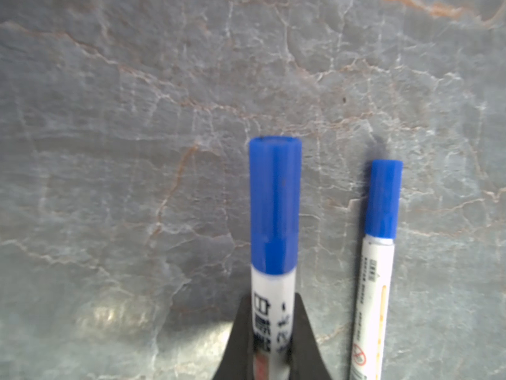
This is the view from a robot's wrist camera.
**Question:** Tell me how to nudge the arm so it's aiming right at the blue cap at pixel (385, 186). Report lengths in cm. Round it. Digits only. Positive means right and down.
**Answer:** (+6, -4)

**Question:** Can you tell how far the blue cap at pixel (385, 186) is from the camera, in cm? Round it. Digits only.
**Answer:** 10

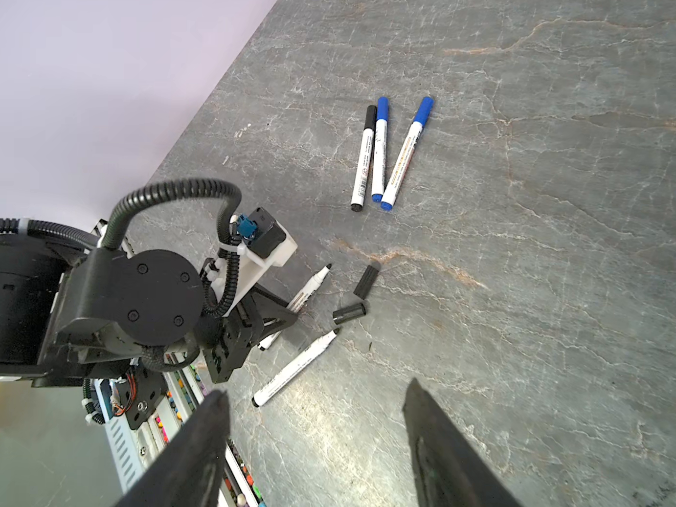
**Question:** Tell me how to nudge the arm so it's aiming right at the black cap at pixel (371, 108). Report lengths in cm. Round it. Digits only. Positive means right and down.
**Answer:** (+8, -2)

**Question:** Can you tell how far the black cap at pixel (371, 108) is from the camera, in cm? Round it. Digits only.
**Answer:** 43

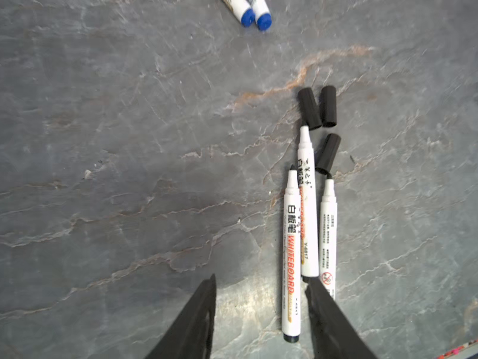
**Question:** Tell me how to nudge the arm so it's aiming right at the blue cap at pixel (247, 19). Report lengths in cm. Round it. Digits only. Positive means right and down.
**Answer:** (-1, -12)

**Question:** Can you tell how far the blue cap at pixel (247, 19) is from the camera, in cm? Round it. Digits only.
**Answer:** 18

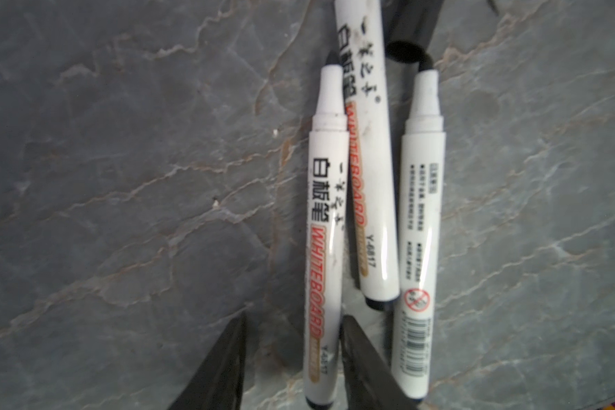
**Question:** Tell me how to nudge the arm so it's aiming right at the pen at pixel (328, 137). Report lengths in cm. Round it. Digits only. Use signs: + is right and down.
**Answer:** (+1, -7)

**Question:** Can you tell how far the pen at pixel (328, 137) is from the camera, in cm? Round it. Digits only.
**Answer:** 8

